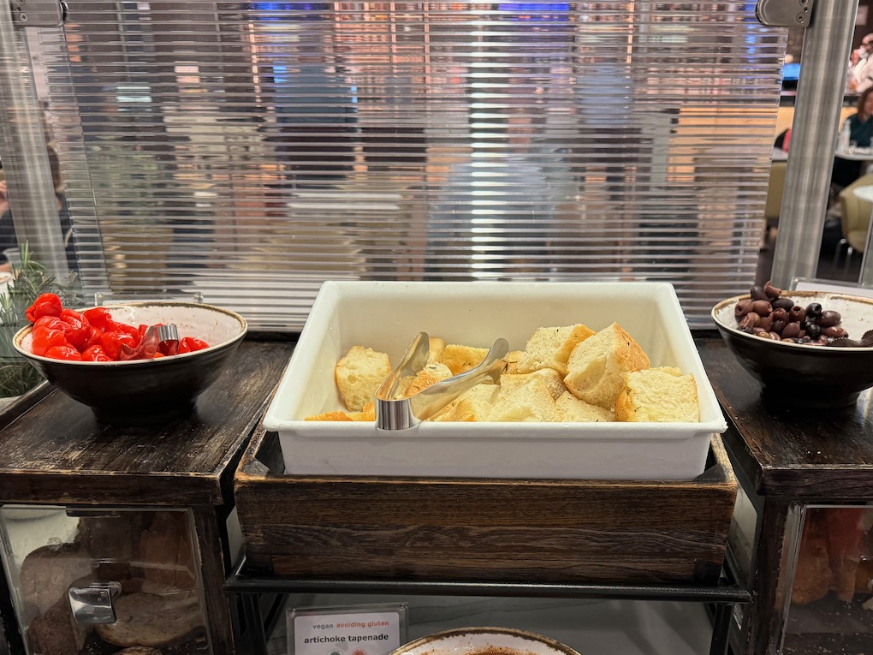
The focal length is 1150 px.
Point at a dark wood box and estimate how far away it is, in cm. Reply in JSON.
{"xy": [482, 525], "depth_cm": 80.0}
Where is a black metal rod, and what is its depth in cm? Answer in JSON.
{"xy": [487, 588], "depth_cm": 81.1}
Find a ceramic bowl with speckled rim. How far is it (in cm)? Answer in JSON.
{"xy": [479, 646], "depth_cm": 85.1}
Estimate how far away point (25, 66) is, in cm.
101.8
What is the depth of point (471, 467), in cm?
78.9
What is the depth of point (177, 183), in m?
1.064
